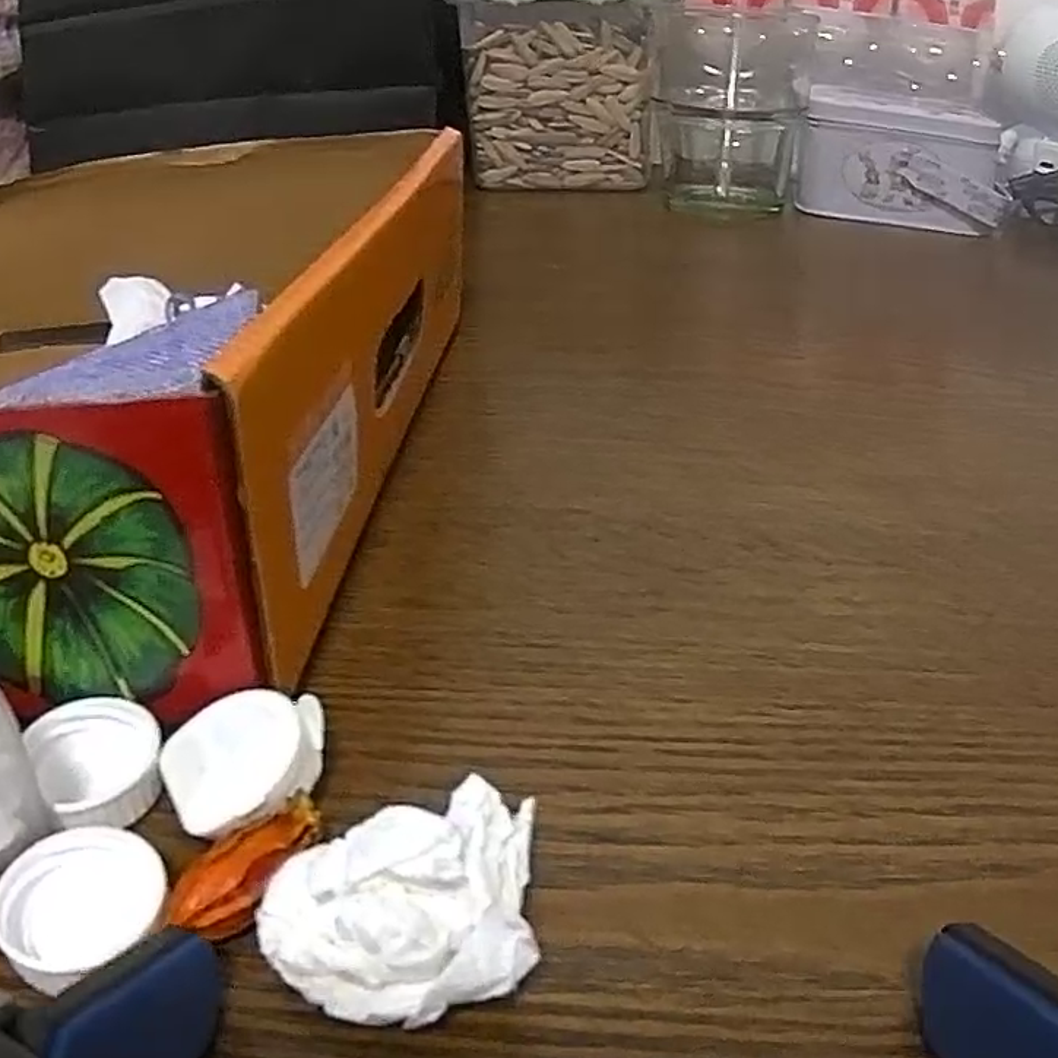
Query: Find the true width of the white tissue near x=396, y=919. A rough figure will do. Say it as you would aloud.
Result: Four centimetres.
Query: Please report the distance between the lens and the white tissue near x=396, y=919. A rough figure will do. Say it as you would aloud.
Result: Fifteen centimetres.
